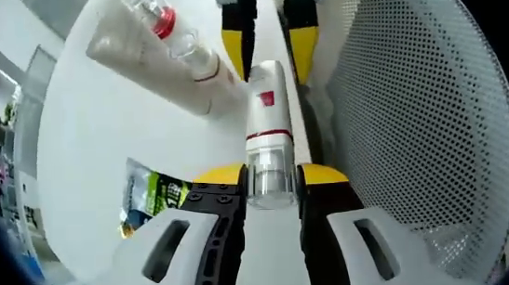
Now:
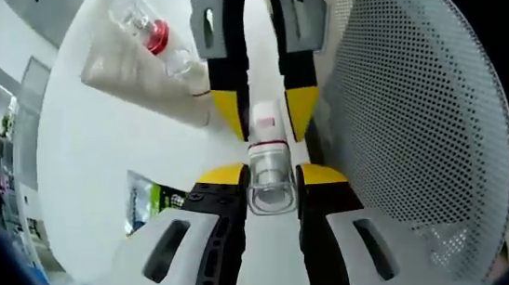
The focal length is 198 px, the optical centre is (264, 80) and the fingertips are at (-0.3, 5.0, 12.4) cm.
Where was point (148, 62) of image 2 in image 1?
[153, 44]
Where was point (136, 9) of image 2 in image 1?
out of view
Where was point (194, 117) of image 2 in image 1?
[195, 104]
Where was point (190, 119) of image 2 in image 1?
[191, 105]
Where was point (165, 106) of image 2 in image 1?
[167, 89]
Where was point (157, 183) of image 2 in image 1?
[155, 171]
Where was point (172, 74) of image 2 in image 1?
[176, 57]
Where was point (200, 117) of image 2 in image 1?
[202, 104]
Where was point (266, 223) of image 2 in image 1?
[266, 221]
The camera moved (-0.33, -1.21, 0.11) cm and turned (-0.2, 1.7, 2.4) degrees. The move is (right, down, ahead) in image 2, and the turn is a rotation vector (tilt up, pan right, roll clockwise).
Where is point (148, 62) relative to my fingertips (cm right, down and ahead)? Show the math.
Match in image 1: (153, 44)
Lens distortion: too large to triangulate
Depth: about 13.8 cm
Right of the camera: about -9.3 cm
Down from the camera: about -1.4 cm
Offset = (right, down, depth) - fingertips = (-9.3, -1.4, 13.8) - (-0.3, 5.0, 12.4) = (-9.0, -6.4, 1.4) cm
Between the fingers? no
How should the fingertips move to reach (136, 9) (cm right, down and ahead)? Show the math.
Match in image 1: out of view, so can't triangulate
Depth: about 13.5 cm
Right of the camera: about -11.0 cm
Down from the camera: about -6.1 cm
Offset = (right, down, depth) - fingertips = (-11.0, -6.1, 13.5) - (-0.3, 5.0, 12.4) = (-10.7, -11.1, 1.1) cm
Between the fingers? no
